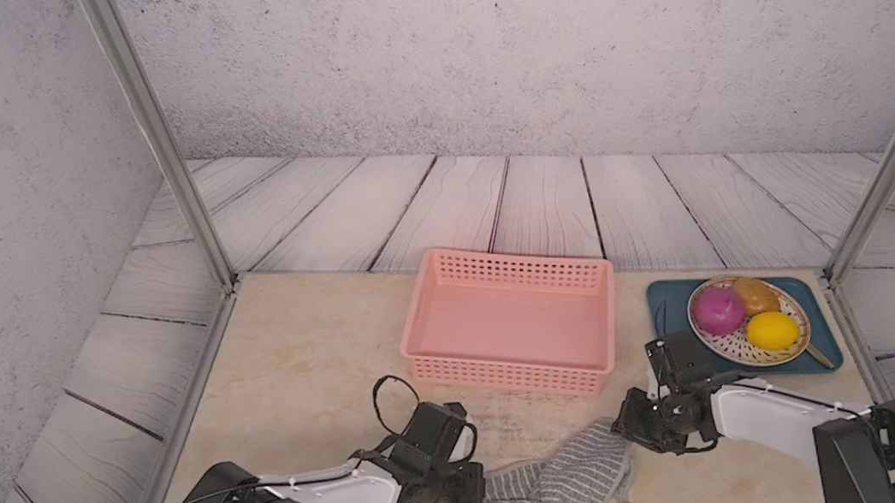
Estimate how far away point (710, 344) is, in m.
1.087
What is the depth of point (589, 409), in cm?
104.0
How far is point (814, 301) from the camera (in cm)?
117.2
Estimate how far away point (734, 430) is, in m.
0.695
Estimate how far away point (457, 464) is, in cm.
80.8
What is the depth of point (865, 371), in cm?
111.2
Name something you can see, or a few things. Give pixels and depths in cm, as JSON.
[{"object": "yellow lemon", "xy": [768, 330], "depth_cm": 109.3}, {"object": "patterned round plate", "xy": [747, 354], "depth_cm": 109.5}, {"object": "orange brown fruit", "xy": [756, 296], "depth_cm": 111.5}, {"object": "pink plastic basket", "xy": [543, 310], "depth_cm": 118.0}, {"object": "teal tray", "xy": [668, 300], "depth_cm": 117.6}, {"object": "purple round fruit", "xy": [716, 309], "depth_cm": 108.9}]
